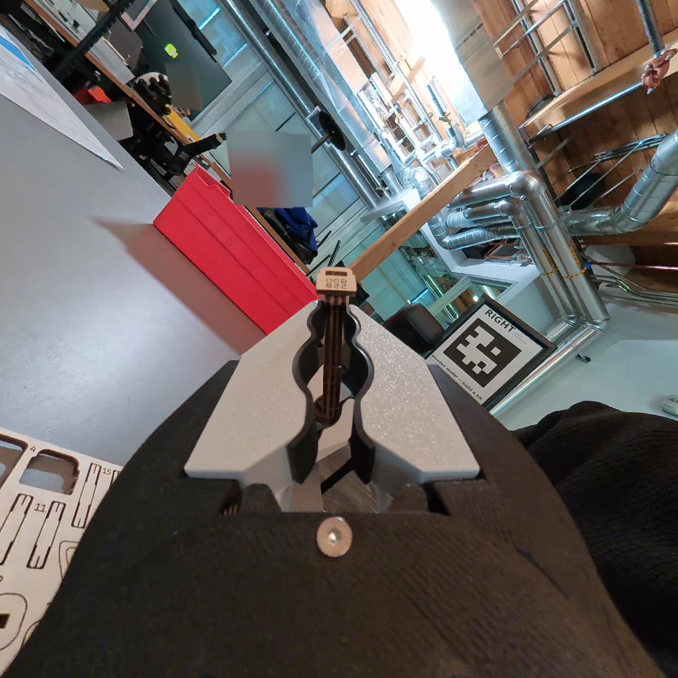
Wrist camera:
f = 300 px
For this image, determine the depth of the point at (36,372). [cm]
13.9 centimetres.
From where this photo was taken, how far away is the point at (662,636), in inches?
7.5 inches.
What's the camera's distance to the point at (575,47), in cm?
222.3 centimetres.
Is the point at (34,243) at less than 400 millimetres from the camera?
Yes.
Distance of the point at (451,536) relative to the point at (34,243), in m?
0.283 metres.
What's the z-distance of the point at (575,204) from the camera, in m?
2.706 metres.
